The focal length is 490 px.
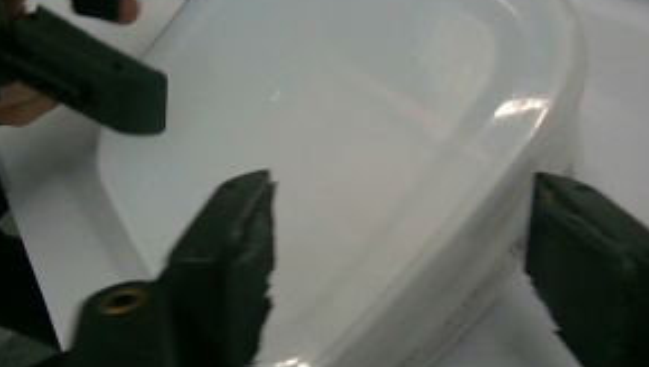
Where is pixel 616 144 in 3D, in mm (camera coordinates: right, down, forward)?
(90, -12, 144)

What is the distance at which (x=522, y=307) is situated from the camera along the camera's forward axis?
0.138 meters

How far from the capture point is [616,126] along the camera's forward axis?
14.6cm

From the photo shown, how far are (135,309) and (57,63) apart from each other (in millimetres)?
105

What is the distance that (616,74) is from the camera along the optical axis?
152 mm

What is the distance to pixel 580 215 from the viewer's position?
77 millimetres

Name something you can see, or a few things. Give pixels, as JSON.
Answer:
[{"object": "container", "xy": [356, 137]}]

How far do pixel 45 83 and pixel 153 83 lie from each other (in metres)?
0.032

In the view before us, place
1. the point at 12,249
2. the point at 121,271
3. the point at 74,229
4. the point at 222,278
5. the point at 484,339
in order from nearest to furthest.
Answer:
the point at 222,278 → the point at 484,339 → the point at 121,271 → the point at 74,229 → the point at 12,249

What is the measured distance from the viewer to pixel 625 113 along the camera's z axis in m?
0.146

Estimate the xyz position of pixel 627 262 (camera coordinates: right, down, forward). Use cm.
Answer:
(4.2, 1.1, 6.4)

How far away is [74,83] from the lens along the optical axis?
14.5cm

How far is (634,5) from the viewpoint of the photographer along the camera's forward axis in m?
0.159

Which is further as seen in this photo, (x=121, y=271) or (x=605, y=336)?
(x=121, y=271)

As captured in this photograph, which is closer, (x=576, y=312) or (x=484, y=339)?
(x=576, y=312)

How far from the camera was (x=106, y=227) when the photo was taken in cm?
24.5

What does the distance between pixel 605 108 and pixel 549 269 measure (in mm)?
91

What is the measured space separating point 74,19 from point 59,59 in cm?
24.5
